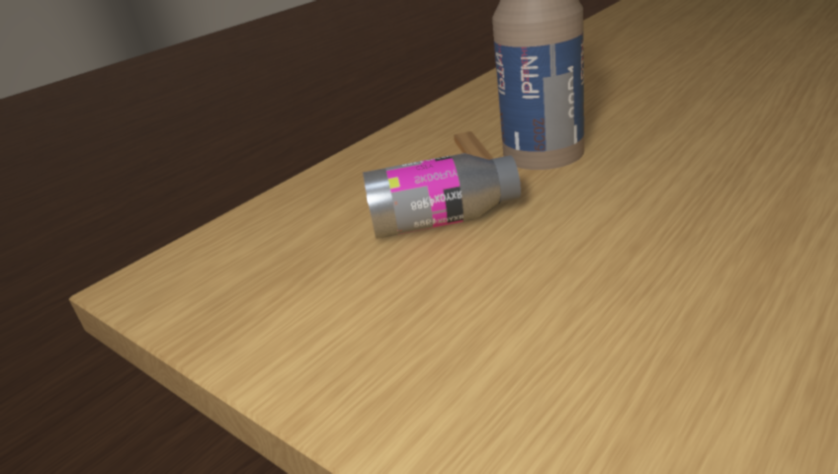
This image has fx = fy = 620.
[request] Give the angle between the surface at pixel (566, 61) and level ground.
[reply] 90 degrees
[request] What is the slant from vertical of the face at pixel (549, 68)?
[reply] 0 degrees
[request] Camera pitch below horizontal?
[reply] 30 degrees
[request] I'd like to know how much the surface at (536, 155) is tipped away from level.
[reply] 89 degrees
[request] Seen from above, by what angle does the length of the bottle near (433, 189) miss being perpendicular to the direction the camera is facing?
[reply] 8 degrees
